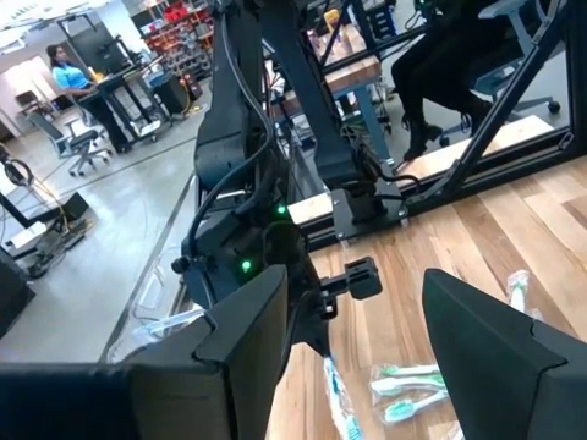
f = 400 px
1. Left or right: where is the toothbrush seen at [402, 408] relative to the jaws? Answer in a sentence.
The answer is right.
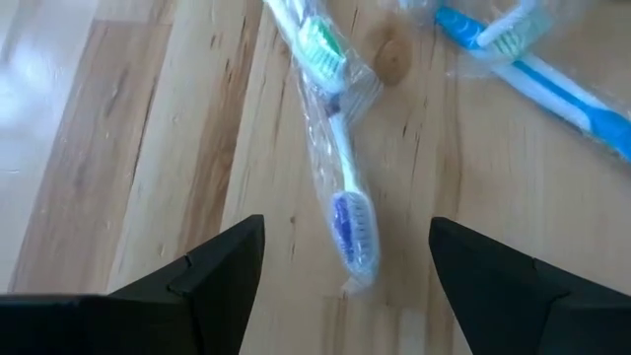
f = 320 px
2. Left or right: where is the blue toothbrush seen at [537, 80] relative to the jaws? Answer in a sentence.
The answer is right.
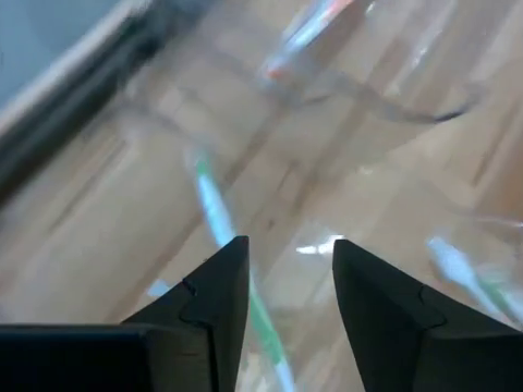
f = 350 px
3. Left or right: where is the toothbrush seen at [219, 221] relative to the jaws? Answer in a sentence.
The answer is left.
